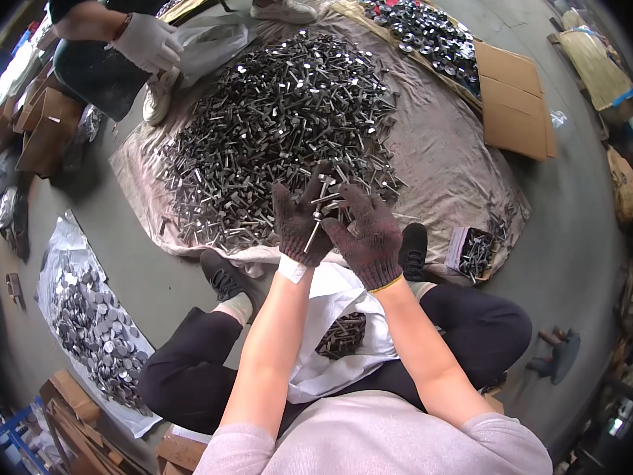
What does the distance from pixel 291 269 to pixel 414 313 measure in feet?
0.63

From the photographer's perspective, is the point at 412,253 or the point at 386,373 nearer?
the point at 386,373

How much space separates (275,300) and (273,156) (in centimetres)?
38.5

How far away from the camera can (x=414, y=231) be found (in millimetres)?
627

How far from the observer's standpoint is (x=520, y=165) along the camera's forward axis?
0.66 meters

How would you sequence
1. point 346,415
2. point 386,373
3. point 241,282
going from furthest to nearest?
point 241,282 > point 386,373 > point 346,415

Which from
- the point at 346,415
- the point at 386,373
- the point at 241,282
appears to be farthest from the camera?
the point at 241,282

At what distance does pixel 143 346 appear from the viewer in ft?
2.12

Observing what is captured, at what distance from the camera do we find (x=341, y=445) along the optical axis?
7.07 inches

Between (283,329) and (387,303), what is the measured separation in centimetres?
15.3

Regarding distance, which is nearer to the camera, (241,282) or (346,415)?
(346,415)

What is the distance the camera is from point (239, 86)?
58.5 centimetres

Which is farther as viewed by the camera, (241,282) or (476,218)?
(476,218)

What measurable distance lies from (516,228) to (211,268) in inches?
41.87

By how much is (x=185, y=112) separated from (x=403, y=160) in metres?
0.72

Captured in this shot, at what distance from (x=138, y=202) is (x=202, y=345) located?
1.887 ft

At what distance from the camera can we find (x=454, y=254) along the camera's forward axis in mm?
641

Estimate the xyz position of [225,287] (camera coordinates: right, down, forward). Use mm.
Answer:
(-235, 129, 586)

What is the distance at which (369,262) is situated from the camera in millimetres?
303

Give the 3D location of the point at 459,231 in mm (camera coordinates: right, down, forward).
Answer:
(439, -19, 653)

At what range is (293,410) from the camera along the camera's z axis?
335 millimetres

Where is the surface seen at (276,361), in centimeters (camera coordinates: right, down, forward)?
(-5.5, 17.3, 30.5)

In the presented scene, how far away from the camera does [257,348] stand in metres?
0.31
